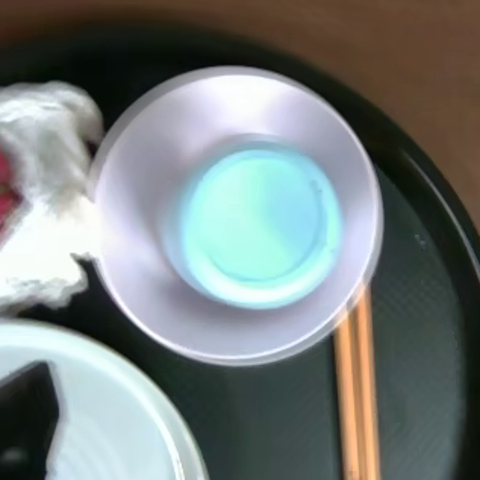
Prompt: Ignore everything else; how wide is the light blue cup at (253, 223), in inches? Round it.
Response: approx. 2 in

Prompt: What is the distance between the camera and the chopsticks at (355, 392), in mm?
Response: approx. 251 mm

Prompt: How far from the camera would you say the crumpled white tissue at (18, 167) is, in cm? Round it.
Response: approx. 21 cm

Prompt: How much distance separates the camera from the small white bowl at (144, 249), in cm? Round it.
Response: approx. 21 cm

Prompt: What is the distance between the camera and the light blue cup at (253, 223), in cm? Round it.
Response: approx. 16 cm

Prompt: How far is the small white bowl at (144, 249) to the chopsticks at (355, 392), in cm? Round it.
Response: approx. 13 cm

